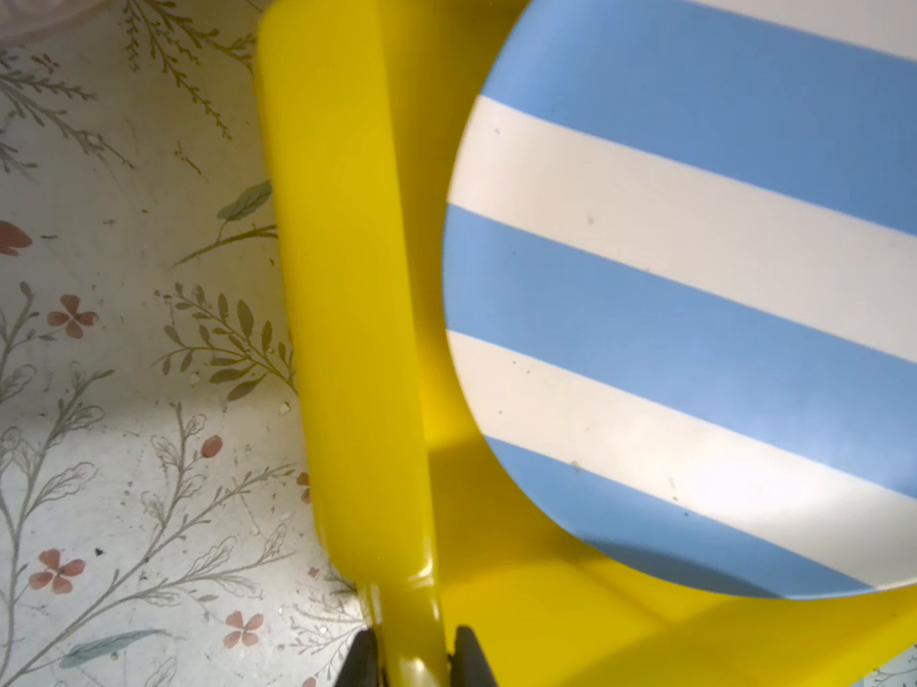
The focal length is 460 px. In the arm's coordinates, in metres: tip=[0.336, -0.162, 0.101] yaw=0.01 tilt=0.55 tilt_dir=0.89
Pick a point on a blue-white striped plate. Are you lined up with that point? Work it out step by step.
Blue-white striped plate: at (752, 277)
Going straight down, the gripper lands at: (407, 657)
Offset right in the image: about 0.094 m
Offset up in the image: about 0.078 m
Image right, in the arm's axes = (cos(yaw), sin(yaw)) = (cos(0.01), sin(0.01)) = (1.000, 0.010)
Image up, in the arm's axes = (-sin(yaw), cos(yaw)) = (-0.010, 1.000)
Move = offset right * image right + offset up * image up = 0.094 * (1.000, 0.010) + 0.078 * (-0.010, 1.000) = (0.093, 0.079) m
Goal = tip + move = (0.336, -0.162) + (0.093, 0.079) = (0.429, -0.083) m
Distance to move = sqrt(0.093^2 + 0.079^2) = 0.122 m
Lined up (within 0.02 m)? 0.122 >= 0.02, so no
